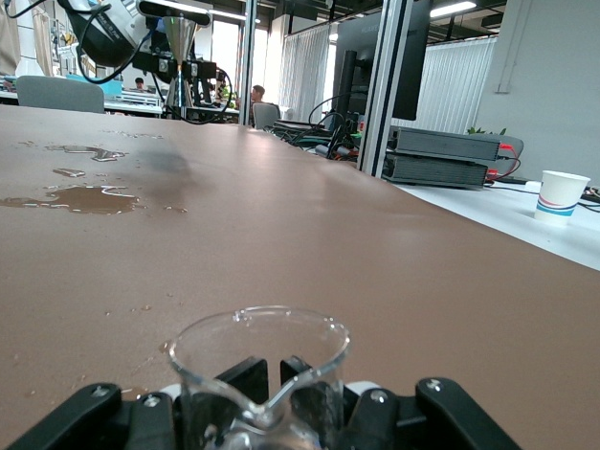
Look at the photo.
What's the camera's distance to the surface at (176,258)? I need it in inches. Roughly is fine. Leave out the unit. 12
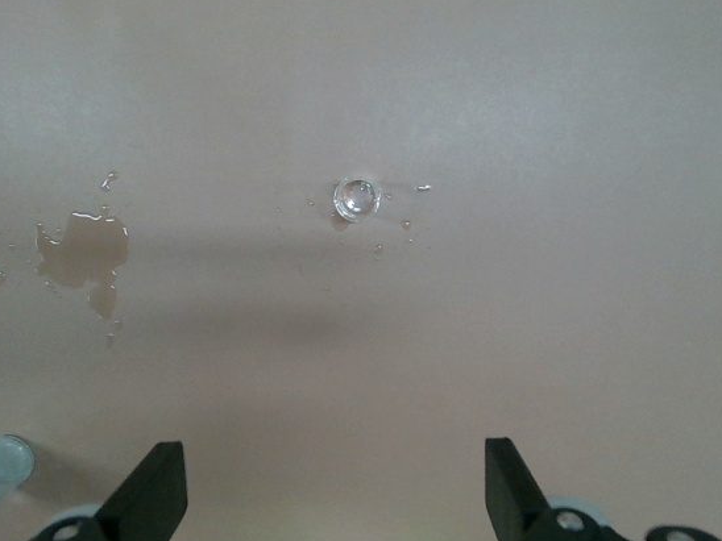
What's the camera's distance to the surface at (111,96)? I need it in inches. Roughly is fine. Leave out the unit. 24
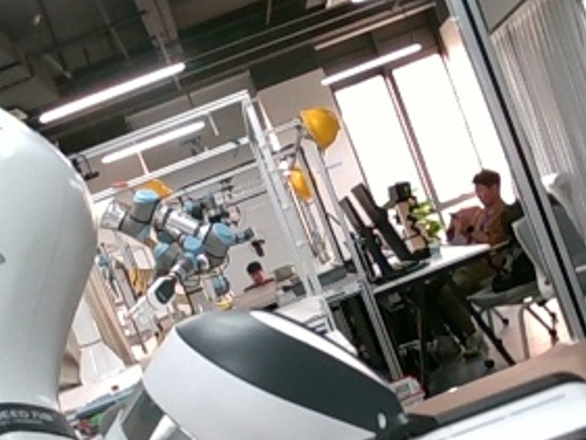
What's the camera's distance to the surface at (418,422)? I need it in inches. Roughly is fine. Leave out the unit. 9
